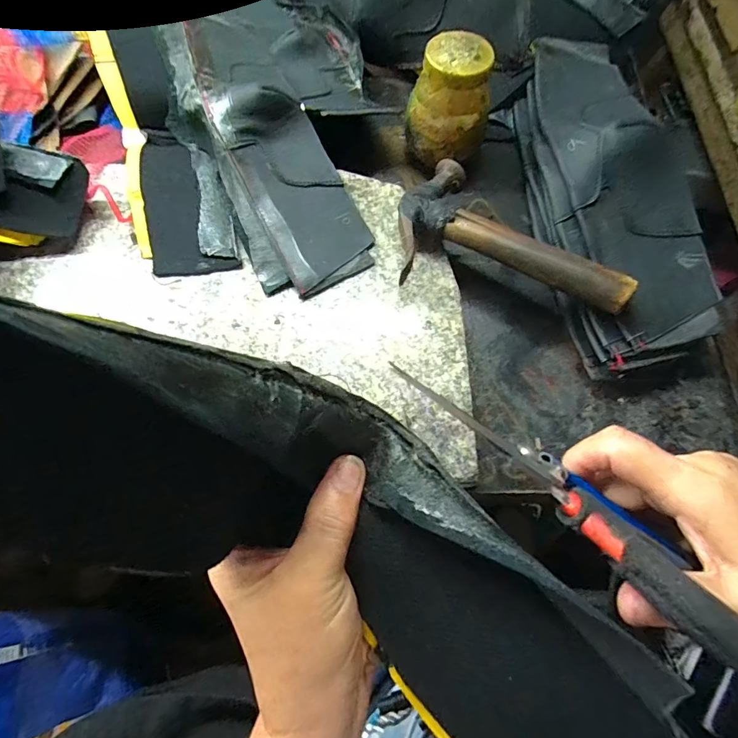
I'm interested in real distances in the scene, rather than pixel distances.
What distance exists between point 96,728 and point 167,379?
34.0 cm

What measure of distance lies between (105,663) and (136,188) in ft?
1.405

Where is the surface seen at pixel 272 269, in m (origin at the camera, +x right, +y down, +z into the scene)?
(-0.075, -0.077, 0.337)

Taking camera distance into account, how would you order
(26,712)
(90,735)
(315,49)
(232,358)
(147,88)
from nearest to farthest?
1. (232,358)
2. (90,735)
3. (26,712)
4. (147,88)
5. (315,49)

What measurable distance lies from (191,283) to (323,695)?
11.15 inches

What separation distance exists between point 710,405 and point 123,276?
46.2 cm

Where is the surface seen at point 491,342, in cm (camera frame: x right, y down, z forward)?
(9.8, -2.1, 34.8)

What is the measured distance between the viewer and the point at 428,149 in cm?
39.0

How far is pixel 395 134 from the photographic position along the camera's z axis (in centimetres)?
43.3

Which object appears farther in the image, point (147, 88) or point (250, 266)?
point (147, 88)

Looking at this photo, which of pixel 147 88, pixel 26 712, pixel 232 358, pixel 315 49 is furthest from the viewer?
pixel 315 49

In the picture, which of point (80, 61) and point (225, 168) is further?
point (80, 61)

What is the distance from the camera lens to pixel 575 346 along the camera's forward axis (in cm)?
33.9

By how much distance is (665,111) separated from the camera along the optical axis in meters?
1.152

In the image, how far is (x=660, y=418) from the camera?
0.327 m

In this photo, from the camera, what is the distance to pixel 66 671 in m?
0.374

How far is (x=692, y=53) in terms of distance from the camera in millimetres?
1010

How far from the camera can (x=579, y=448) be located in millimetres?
219

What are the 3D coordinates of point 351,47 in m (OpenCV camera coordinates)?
(-0.019, -0.334, 0.452)

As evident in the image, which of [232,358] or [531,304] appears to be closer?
[232,358]

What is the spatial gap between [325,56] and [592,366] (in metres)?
0.401

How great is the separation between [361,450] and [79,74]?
1.500 feet

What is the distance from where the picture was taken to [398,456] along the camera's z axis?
186mm
